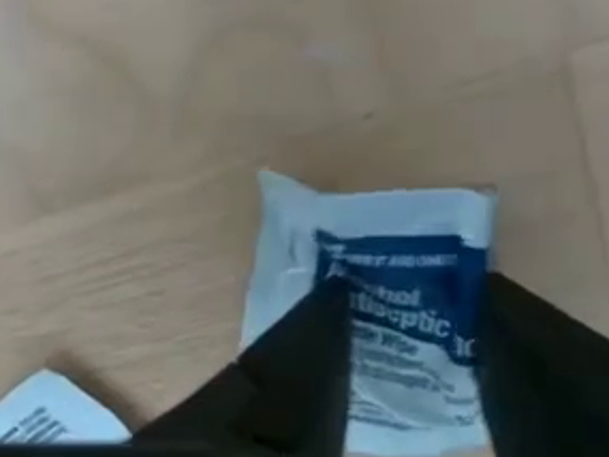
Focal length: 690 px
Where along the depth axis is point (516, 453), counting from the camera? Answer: Somewhere near 8 cm.
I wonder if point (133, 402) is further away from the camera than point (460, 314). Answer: Yes.
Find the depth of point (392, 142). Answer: 10 cm, roughly.
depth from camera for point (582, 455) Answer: Point (582, 455) sits about 7 cm away.
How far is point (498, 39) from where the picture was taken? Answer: 9 cm or so.
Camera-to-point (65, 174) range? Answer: Roughly 10 cm.
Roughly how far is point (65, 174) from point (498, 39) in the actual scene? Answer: Roughly 6 cm.
